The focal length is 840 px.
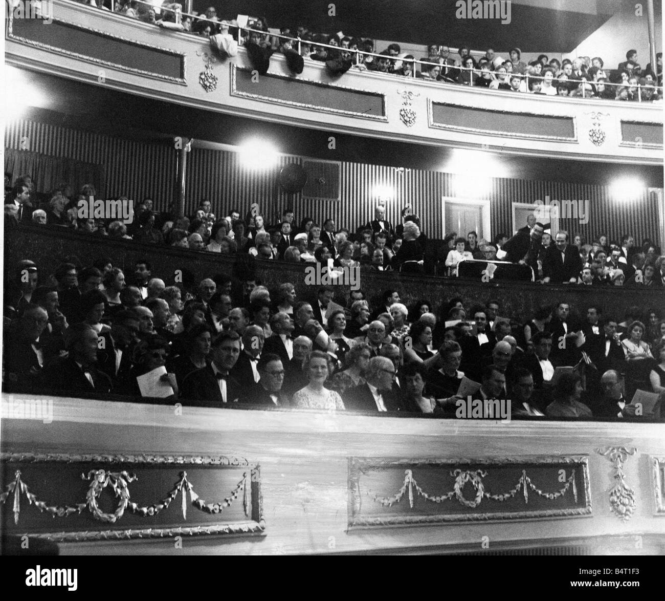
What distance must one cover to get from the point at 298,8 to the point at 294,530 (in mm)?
3632

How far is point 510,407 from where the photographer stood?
14.2 ft

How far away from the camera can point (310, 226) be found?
5285 millimetres

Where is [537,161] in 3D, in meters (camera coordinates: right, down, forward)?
(1.61, -1.09, 6.62)

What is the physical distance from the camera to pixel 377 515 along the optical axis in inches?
153

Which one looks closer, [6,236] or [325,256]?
[6,236]

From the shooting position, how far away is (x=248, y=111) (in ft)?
18.4

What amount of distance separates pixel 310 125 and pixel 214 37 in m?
0.89

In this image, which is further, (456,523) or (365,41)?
(365,41)

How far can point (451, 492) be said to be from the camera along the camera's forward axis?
13.3 ft

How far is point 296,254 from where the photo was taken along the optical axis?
4762mm

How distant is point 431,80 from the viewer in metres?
6.31

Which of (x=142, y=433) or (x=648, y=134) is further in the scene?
(x=648, y=134)

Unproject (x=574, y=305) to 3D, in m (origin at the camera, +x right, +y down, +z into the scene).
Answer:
(1.48, 0.03, 5.15)

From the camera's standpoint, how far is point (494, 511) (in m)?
4.09

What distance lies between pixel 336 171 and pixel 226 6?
143cm

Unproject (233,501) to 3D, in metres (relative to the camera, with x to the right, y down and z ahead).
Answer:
(-0.43, 0.87, 3.63)

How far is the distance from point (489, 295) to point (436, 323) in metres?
0.59

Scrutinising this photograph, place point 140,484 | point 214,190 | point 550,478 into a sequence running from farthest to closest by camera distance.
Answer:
1. point 214,190
2. point 550,478
3. point 140,484

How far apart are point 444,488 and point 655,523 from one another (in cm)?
117

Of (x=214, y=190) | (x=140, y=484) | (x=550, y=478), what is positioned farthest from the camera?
(x=214, y=190)

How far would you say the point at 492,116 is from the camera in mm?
6410

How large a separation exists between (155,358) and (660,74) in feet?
15.6
